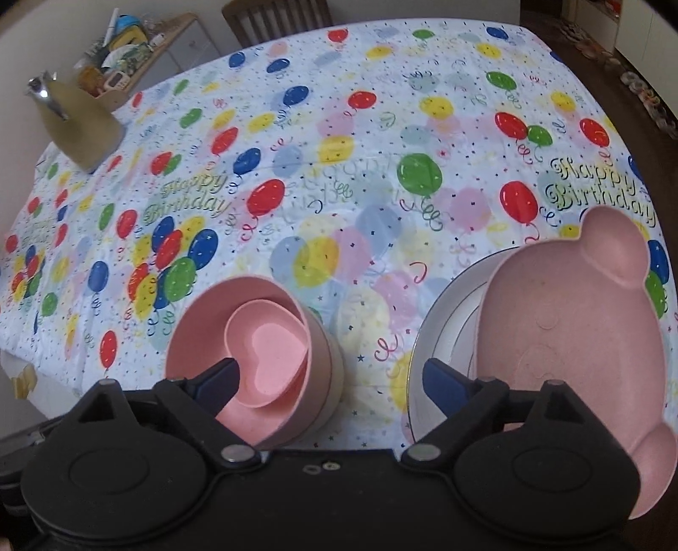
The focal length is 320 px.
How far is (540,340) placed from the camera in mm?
191

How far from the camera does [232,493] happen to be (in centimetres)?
4.5

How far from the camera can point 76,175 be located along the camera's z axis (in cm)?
52.2

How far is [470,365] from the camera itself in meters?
0.20

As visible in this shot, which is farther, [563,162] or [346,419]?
[563,162]

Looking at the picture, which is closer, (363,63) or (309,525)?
(309,525)

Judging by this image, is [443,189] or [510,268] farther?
[443,189]

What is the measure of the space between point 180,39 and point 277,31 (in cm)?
38.5

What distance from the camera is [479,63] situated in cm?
33.6

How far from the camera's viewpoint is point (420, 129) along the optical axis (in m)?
0.31

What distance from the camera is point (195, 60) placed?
2.896 ft

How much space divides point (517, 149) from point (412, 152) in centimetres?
11.9

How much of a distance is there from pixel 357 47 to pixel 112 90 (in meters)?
0.69

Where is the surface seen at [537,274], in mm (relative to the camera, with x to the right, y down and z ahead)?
(151, -10, 197)

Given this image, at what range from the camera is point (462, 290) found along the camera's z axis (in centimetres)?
21.1

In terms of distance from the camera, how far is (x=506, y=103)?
0.30 meters

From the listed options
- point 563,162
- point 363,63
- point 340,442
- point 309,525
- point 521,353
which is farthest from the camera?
point 363,63

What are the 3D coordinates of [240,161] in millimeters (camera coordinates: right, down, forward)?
(-116, -160, 365)

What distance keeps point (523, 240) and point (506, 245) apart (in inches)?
0.75

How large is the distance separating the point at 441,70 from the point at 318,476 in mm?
476

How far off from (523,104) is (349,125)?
0.743 ft

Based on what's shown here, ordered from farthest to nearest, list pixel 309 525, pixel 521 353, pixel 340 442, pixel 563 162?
pixel 563 162 > pixel 340 442 > pixel 521 353 > pixel 309 525

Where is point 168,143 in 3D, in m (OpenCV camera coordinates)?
(-0.275, -0.243, 0.438)
